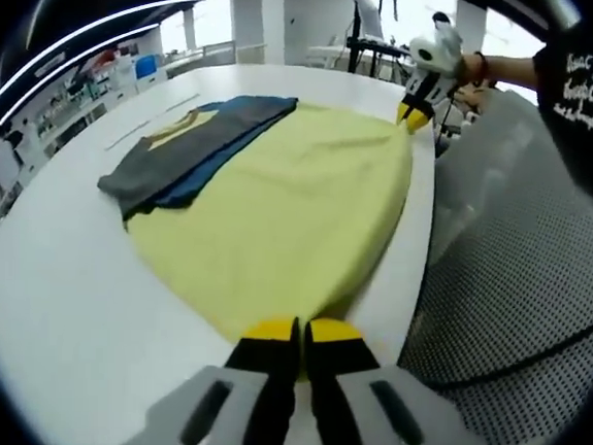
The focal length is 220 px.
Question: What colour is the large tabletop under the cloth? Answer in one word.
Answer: White

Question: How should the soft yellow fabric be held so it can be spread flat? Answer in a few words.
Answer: Grip its corners and pull gently.

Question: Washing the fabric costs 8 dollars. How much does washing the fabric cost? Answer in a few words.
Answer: 8 dollars

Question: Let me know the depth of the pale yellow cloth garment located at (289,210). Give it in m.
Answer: approximately 0.190 metres

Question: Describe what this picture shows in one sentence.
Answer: Two grippers with yellow tips hold a spread-out yellow cloth on a white table, with dark grey and blue fabric lying on its far side.

